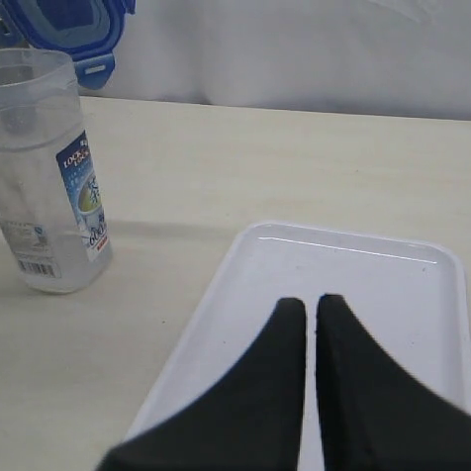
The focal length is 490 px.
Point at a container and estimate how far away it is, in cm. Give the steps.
Position in the image: (36, 173)
Opposite edges: (10, 50), (61, 292)
Apparent size = √((61 − 10)² + (292 − 50)²) = 247 px
Physical size ≈ 18.4 cm
Distance from the camera = focal length × physical size / apparent size = 490 × 18.4 / 247 = 36.5 cm
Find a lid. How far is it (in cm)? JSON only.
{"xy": [84, 29], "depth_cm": 32.3}
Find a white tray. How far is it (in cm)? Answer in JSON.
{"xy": [404, 287], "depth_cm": 41.6}
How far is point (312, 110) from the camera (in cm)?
75.1
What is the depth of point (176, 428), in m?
0.06
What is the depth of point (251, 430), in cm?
6.0
